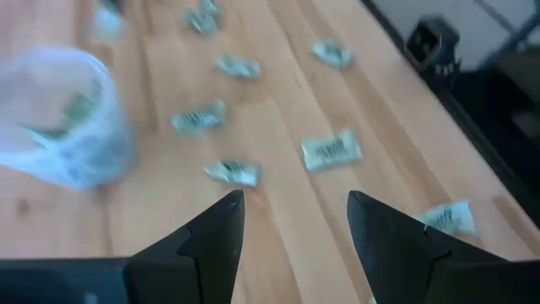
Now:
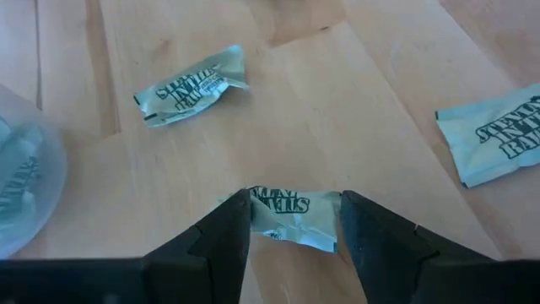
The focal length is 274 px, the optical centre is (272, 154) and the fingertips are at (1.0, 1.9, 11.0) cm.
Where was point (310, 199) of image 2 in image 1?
[247, 165]
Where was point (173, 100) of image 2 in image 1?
[189, 122]
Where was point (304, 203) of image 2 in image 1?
[245, 166]
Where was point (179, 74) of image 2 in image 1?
[193, 111]
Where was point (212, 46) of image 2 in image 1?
[208, 98]
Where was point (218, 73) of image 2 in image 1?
[212, 113]
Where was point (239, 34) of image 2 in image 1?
[222, 93]
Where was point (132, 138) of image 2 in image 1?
[168, 137]
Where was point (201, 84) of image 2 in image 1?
[203, 117]
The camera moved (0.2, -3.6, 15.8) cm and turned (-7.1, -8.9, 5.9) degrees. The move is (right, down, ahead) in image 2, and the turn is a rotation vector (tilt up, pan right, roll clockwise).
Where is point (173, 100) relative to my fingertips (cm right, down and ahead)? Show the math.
Match in image 1: (189, 122)
Lens distortion: small
With the camera's turn undone = (189, 122) rotated by (7.1, 8.9, -5.9) degrees = (228, 95)
Parallax in x = 228 - 173 = 55 px
Pixels from centre = 228 - 272 = -44 px
Depth = (focal length * move right - pixels from centre * move ahead) / parallax = (274 * 0.2 - (-44) * 15.8) / 55 = (54.8 - (-695.2)) / 55 = 750 / 55 = 13.6 cm
Right of the camera = (x - centre x) * depth / focal length = (173 - 272) * 13.6 / 274 = -4.9 cm
Down from the camera = (y - centre y) * depth / focal length = (100 - 154) * 13.6 / 274 = -2.7 cm
From the fingertips = (right, down, depth) - fingertips = (-4.9, -2.7, 13.6) - (1.0, 1.9, 11.0) = (-5.9, -4.6, 2.6) cm
Between the fingers? no
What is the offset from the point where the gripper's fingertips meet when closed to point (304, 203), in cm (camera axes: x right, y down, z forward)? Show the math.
Match in image 1: (245, 166)
Lens distortion: small
With the camera's turn undone = (245, 166) rotated by (7.1, 8.9, -5.9) degrees = (287, 133)
Parallax in y = 133 - 203 = -70 px
Pixels from centre = 133 - 154 = -21 px
Depth = (focal length * move down - pixels from centre * move ahead) / parallax = (274 * (-3.6) - (-21) * 15.8) / (-70) = (-986.4 - (-331.8)) / (-70) = -654.6 / (-70) = 9.4 cm
Right of the camera = (x - centre x) * depth / focal length = (304 - 272) * 9.4 / 274 = 1.1 cm
Down from the camera = (y - centre y) * depth / focal length = (203 - 154) * 9.4 / 274 = 1.7 cm
From the fingertips = (right, down, depth) - fingertips = (1.1, 1.7, 9.4) - (1.0, 1.9, 11.0) = (0.1, -0.2, -1.6) cm
Between the fingers? yes
